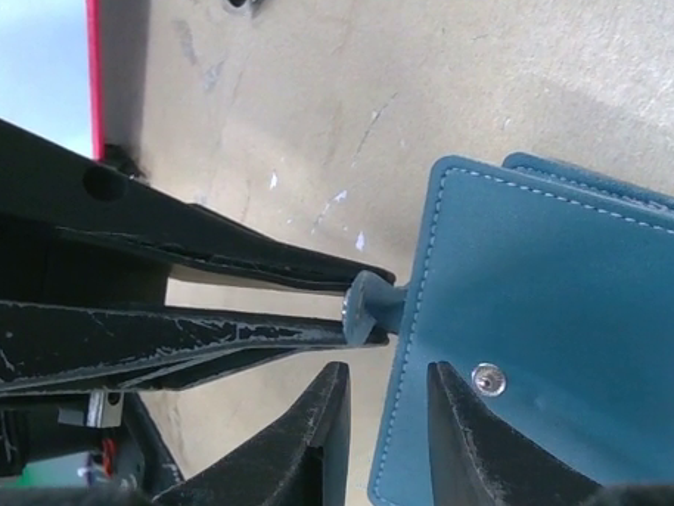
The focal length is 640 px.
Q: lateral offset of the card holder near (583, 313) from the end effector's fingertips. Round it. 4 cm to the right
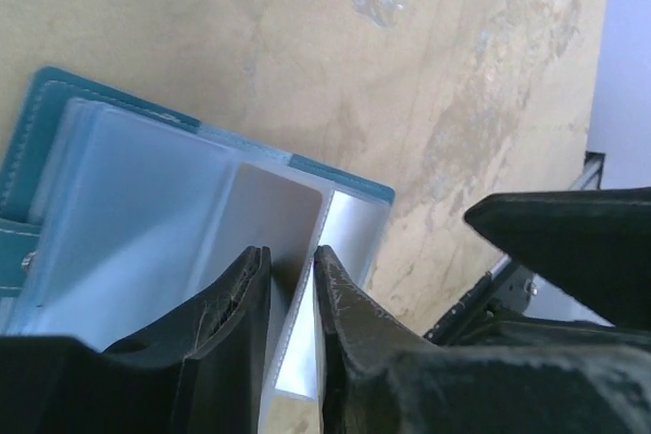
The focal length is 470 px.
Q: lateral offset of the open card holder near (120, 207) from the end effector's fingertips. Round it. 6 cm to the left
